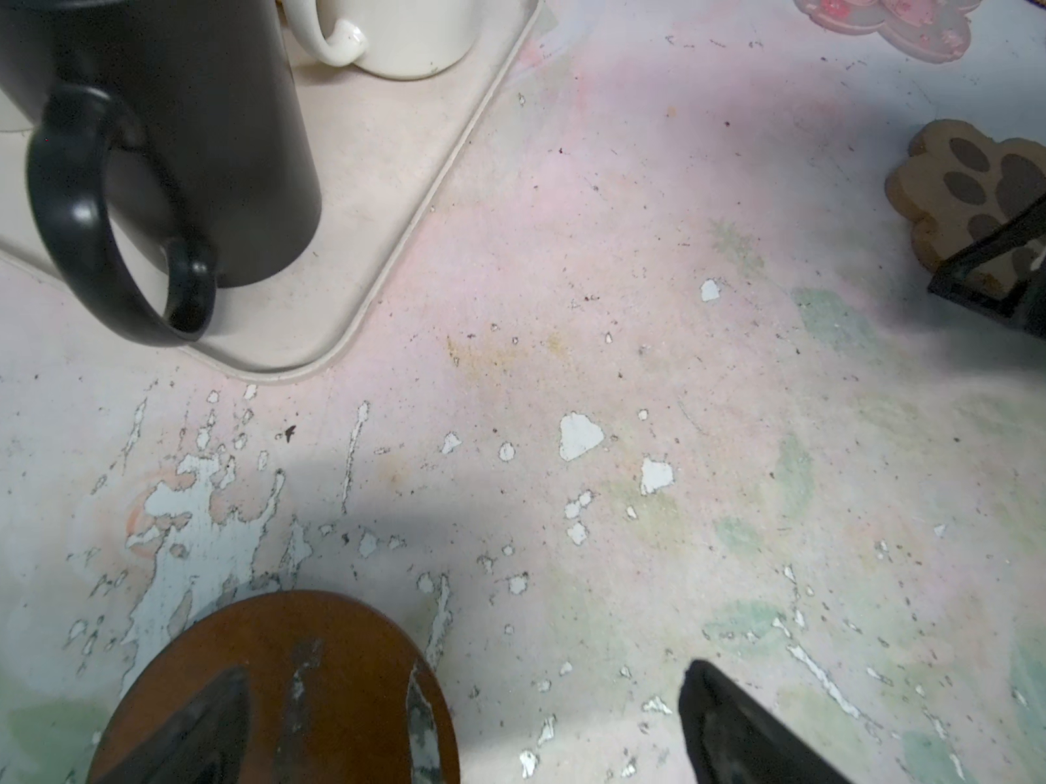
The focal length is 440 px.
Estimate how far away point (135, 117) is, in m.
0.112
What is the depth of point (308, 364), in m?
0.165
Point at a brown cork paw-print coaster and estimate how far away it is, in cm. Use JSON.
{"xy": [965, 183], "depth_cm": 24.5}
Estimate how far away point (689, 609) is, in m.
0.169
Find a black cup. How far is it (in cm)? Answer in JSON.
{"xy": [155, 88], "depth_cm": 10.9}
